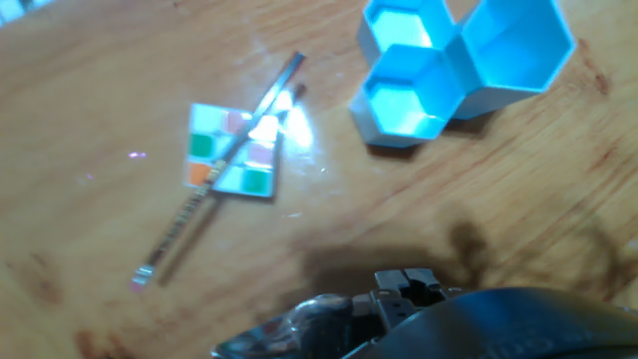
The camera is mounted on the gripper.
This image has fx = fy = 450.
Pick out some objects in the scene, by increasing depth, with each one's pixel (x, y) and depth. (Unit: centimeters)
1. colorful checkered square: [213, 130]; 29.6 cm
2. blue hexagonal container: [429, 70]; 31.1 cm

